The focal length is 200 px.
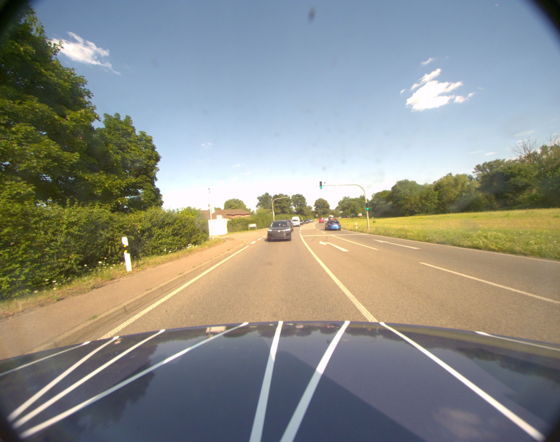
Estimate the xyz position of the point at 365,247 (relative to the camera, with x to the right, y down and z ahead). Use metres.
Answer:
(4.62, 1.36, 10.79)

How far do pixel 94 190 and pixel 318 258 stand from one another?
9020 millimetres

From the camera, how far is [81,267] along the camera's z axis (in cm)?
552

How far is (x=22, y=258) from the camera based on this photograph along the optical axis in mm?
4147

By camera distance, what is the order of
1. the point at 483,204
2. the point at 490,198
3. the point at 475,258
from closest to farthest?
the point at 475,258, the point at 483,204, the point at 490,198

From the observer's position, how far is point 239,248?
37.7 feet

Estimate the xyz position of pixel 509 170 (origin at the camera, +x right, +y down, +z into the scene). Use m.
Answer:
(56.95, -13.17, 48.97)

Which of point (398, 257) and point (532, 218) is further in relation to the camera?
point (532, 218)

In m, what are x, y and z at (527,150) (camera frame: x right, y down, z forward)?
(67.85, -20.02, 54.15)

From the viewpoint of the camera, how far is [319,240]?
50.2 feet

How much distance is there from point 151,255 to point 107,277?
236 cm

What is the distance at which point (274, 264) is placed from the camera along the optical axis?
25.2ft

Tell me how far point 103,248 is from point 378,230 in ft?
65.7

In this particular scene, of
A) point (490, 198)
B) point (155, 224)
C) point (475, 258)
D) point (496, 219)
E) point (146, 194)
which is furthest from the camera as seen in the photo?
point (490, 198)

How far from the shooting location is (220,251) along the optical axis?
417 inches

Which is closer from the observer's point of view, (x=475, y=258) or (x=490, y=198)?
(x=475, y=258)

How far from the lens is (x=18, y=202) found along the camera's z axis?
4.90 meters

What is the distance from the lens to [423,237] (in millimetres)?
12728

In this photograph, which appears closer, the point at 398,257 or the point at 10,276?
the point at 10,276

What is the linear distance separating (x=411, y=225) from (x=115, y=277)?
23838mm

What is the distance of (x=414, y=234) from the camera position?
42.9 feet

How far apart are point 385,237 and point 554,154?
5462cm

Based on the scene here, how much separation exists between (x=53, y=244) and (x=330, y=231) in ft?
81.4
